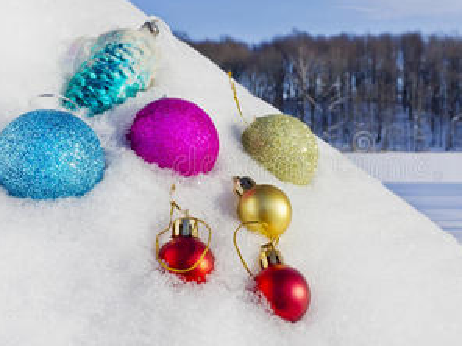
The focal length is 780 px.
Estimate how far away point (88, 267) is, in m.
0.400
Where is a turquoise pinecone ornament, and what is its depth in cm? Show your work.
Location: (114, 69)
Edges: (69, 108), (158, 28)
Size in the image = sqrt((158 - 69)^2 + (108 - 28)^2) = 120 px
True size ≈ 7.2 cm
Distance = focal length * true size / size in the image = 780 * 7.2 / 120 = 46.8 cm
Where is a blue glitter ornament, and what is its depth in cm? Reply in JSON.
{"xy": [47, 156], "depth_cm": 41.1}
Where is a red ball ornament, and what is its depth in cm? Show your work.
Location: (284, 290)
Edges: (264, 268), (303, 314)
Size in the image = sqrt((303 - 264)^2 + (314 - 268)^2) = 60 px
True size ≈ 3.2 cm
Distance = focal length * true size / size in the image = 780 * 3.2 / 60 = 41.6 cm
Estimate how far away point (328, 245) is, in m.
0.463
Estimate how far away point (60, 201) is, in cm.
41.9
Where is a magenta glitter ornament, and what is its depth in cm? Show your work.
Location: (175, 136)
Edges: (135, 120), (216, 153)
Size in the image = sqrt((216 - 135)^2 + (153 - 120)^2) = 87 px
True size ≈ 5.0 cm
Distance = focal length * true size / size in the image = 780 * 5.0 / 87 = 44.8 cm
